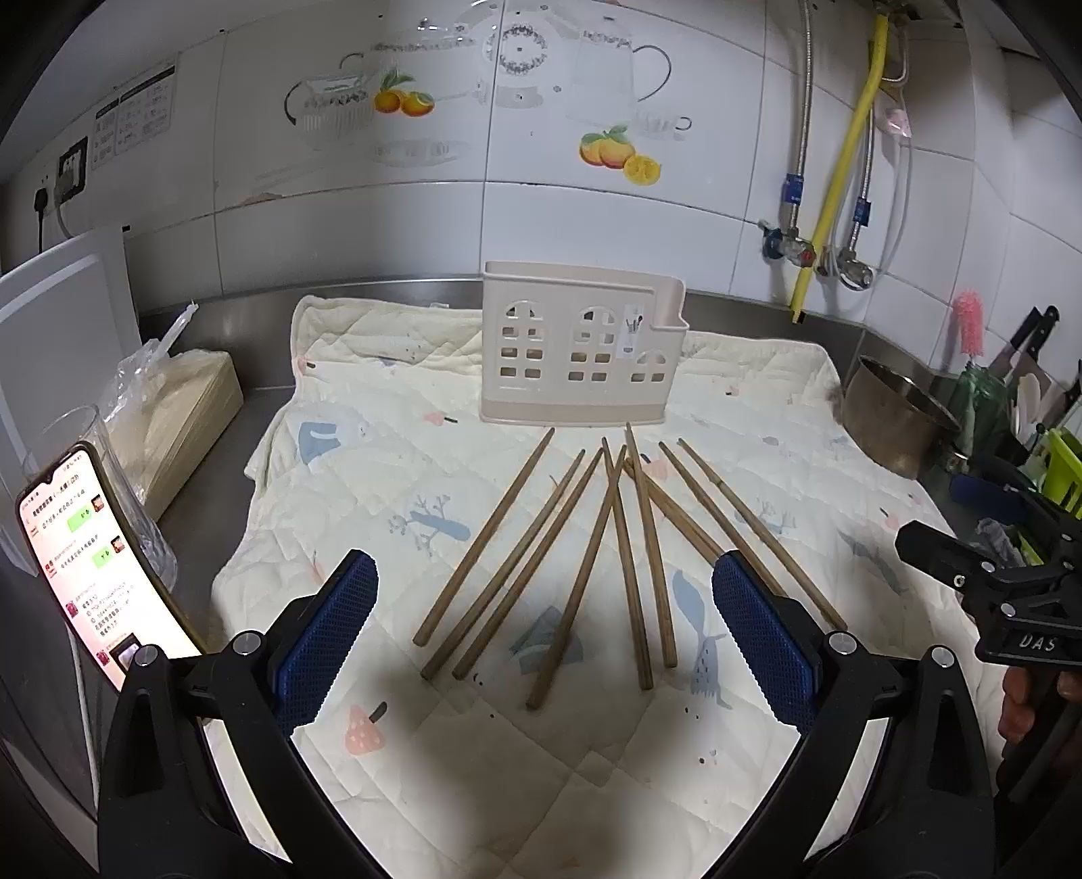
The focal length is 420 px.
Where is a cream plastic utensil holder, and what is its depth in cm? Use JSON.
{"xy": [580, 346], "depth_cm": 35.9}
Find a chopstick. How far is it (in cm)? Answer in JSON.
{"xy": [482, 538], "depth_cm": 27.6}
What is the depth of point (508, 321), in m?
0.342
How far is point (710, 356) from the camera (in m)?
0.507
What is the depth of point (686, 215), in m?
0.436
